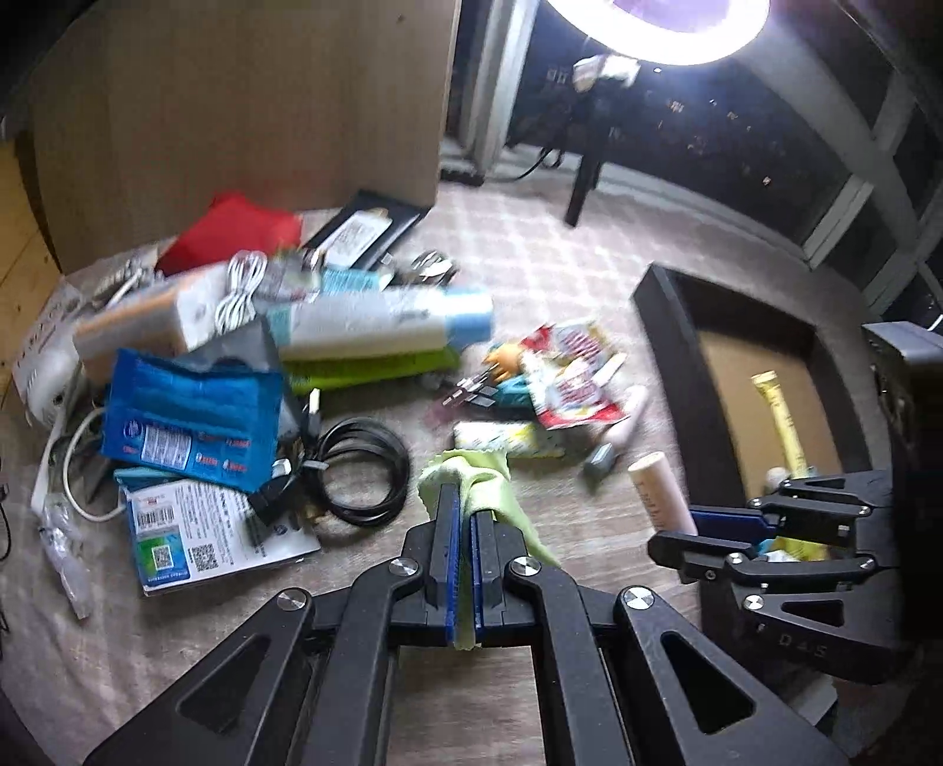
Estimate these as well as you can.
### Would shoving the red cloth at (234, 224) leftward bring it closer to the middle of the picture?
No

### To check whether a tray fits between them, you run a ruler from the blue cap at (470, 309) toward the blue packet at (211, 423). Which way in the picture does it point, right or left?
Left

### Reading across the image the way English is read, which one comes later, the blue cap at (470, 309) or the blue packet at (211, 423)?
The blue cap

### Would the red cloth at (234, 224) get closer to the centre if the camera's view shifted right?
No

